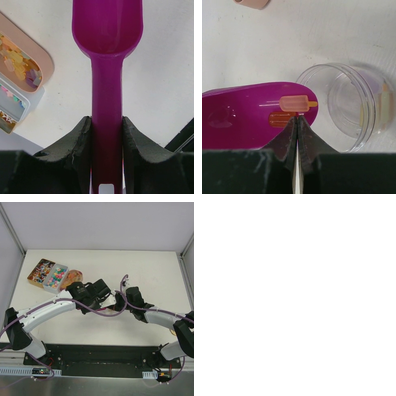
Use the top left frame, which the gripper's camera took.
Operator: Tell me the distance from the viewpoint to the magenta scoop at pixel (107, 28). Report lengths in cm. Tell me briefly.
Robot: Estimated at 13.6 centimeters.
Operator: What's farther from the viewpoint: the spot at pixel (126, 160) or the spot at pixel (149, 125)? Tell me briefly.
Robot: Farther: the spot at pixel (149, 125)
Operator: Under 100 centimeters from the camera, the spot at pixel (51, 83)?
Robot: yes
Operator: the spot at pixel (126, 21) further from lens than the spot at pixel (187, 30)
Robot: no
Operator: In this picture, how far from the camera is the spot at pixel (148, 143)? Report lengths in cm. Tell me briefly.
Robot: 8.5 centimeters or so.
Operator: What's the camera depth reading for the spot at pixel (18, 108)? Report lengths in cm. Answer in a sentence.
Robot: The camera is 47.4 centimeters from the spot at pixel (18, 108).
